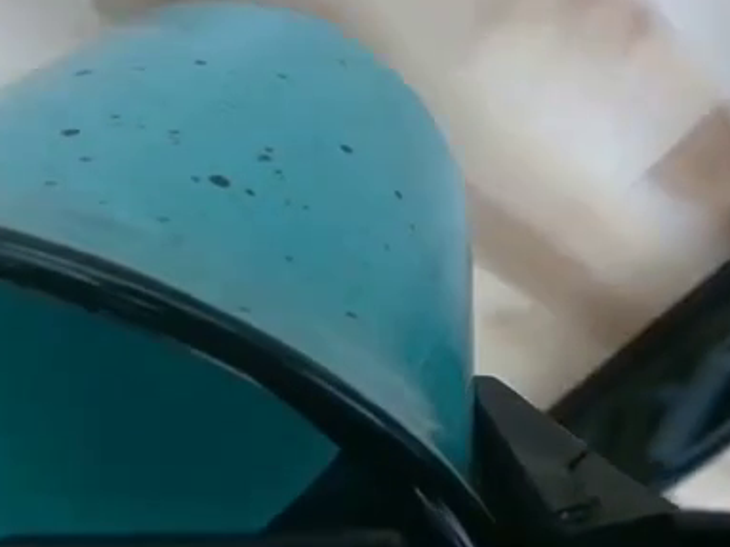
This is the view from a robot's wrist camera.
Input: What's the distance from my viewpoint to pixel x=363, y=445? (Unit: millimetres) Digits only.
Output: 65
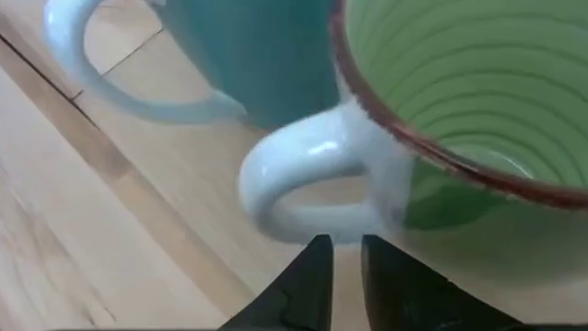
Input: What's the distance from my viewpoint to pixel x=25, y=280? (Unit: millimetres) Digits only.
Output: 233
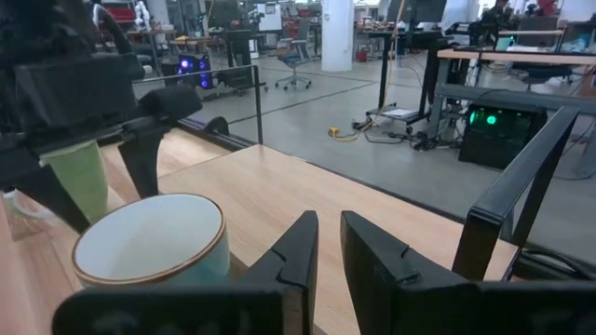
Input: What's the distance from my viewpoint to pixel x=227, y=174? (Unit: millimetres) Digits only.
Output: 425
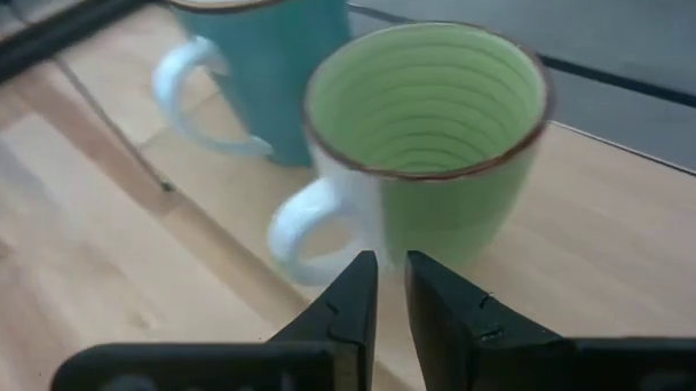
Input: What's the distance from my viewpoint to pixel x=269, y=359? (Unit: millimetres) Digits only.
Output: 35
